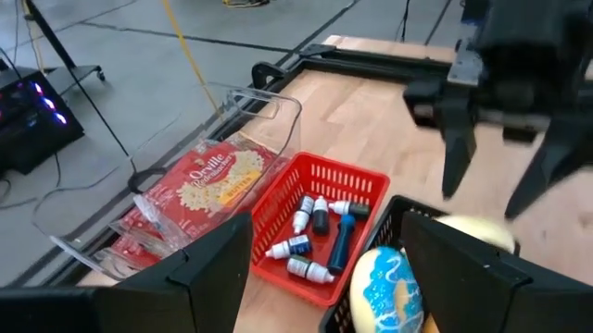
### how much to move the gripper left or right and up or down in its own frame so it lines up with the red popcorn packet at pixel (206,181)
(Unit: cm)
Shift 11.8 cm to the left and 7.6 cm down.

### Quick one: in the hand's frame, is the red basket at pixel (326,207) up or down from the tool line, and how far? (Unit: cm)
The TCP, moving up or down in the gripper frame to center on the red basket at pixel (326,207), needs to go 10.5 cm down.

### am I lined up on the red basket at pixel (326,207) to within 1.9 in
no

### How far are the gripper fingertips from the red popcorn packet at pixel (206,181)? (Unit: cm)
26.3 cm away.

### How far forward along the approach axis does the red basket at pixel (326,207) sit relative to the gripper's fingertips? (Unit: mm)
Approx. 215 mm.

